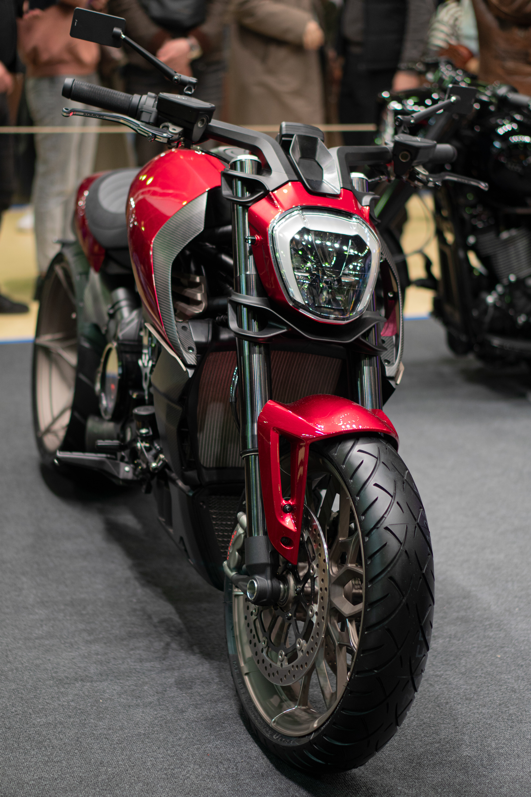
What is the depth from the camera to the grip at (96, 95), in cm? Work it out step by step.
Opposite edges: (62, 86), (138, 106)
Physical span parallel to the image plane: about 14.8 cm
Apparent span = sqrt((138 - 62)^2 + (106 - 86)^2) = 79 px
Focal length: about 1660 px
Depth = focal length * physical span / apparent span = 1660 * 14.8 / 79 = 311.0 cm
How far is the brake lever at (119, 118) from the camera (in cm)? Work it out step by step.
Opposite edges: (62, 111), (182, 137)
Physical span parallel to the image plane: about 22.6 cm
Apparent span = sqrt((182 - 62)^2 + (137 - 111)^2) = 123 px
Depth = focal length * physical span / apparent span = 1660 * 22.6 / 123 = 305.0 cm
